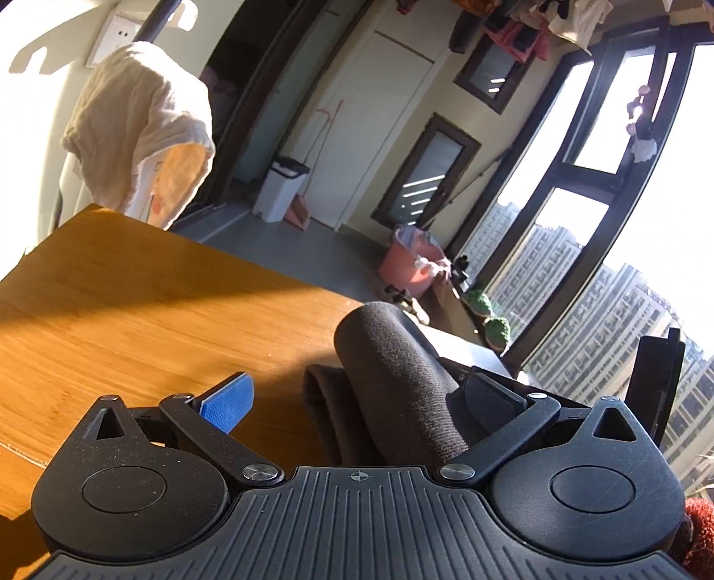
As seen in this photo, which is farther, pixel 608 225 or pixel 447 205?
pixel 447 205

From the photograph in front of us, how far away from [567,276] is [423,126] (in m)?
1.60

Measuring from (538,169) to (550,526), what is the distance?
2.44m

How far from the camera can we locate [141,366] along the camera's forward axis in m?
0.17

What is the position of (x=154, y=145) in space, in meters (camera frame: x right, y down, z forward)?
(-0.202, -0.148, 0.261)

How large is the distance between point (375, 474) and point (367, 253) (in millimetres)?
2413

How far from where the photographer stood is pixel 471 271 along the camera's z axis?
225.6 cm

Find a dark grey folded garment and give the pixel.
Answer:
[392,379]

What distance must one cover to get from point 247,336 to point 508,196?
2443 mm

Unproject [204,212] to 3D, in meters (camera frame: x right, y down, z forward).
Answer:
(-0.768, -0.409, 1.506)

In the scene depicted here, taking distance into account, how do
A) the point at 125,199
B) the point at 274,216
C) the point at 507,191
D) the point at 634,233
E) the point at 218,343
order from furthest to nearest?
the point at 507,191, the point at 274,216, the point at 634,233, the point at 125,199, the point at 218,343

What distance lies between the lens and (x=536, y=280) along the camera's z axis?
1.57 metres

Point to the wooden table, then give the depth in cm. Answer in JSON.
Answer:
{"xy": [134, 312], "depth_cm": 19.8}

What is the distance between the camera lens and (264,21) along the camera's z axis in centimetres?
116.8

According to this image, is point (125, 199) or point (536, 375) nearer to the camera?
point (125, 199)

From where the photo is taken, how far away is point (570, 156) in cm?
151.4

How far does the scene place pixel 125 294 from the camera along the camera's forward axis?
206 millimetres

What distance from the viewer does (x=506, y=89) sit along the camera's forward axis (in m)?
2.06

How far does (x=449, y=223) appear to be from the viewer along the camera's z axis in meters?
2.55
